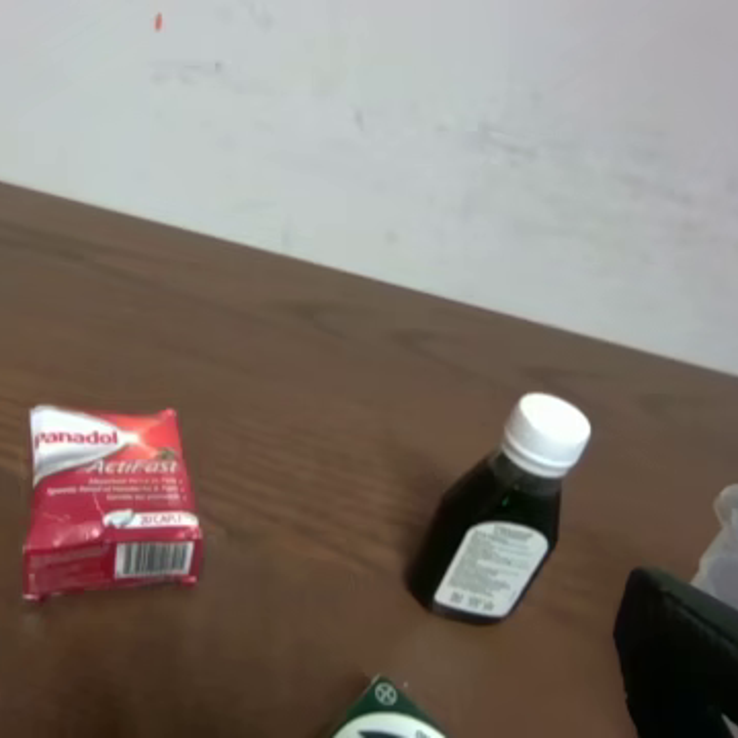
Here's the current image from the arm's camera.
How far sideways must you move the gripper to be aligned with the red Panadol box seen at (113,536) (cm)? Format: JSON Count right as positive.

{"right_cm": -6.8}

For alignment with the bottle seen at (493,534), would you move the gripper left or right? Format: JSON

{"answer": "right"}

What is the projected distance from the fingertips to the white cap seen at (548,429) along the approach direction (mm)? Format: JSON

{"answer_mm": 149}

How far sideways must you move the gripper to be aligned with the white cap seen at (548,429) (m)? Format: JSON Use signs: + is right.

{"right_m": 0.101}

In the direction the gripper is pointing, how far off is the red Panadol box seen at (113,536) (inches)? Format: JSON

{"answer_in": 5.4}

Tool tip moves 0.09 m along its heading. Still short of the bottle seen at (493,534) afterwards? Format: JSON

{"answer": true}

